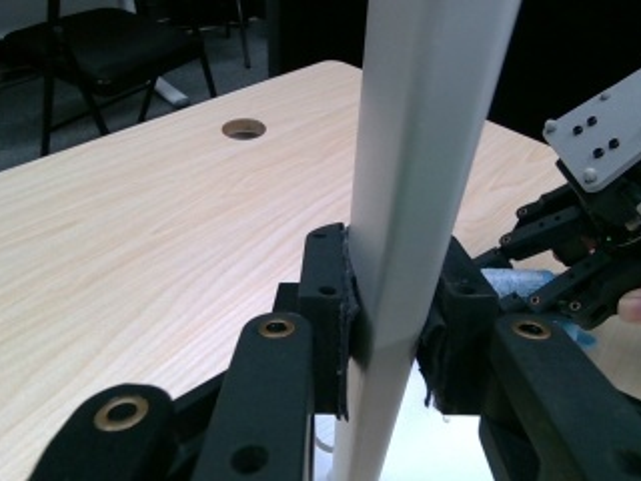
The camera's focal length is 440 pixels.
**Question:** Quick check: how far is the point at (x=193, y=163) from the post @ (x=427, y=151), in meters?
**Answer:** 0.415 m.

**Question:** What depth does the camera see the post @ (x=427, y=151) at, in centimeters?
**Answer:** 5.9 cm.

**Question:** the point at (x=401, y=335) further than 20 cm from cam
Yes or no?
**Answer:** No.

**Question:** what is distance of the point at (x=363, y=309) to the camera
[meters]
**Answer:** 0.082 m.

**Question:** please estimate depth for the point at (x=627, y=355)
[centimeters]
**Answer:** 29.5 cm.

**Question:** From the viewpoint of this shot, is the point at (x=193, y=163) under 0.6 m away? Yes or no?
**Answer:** Yes.

